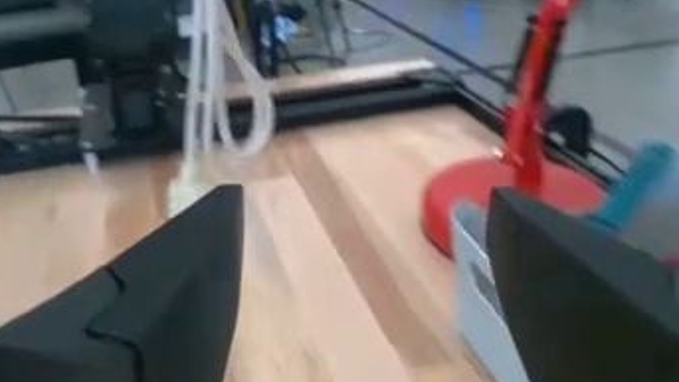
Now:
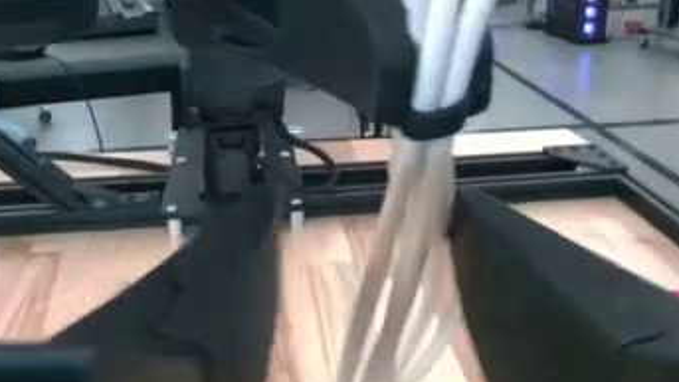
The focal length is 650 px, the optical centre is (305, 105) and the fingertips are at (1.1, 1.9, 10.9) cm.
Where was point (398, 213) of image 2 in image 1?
[202, 50]
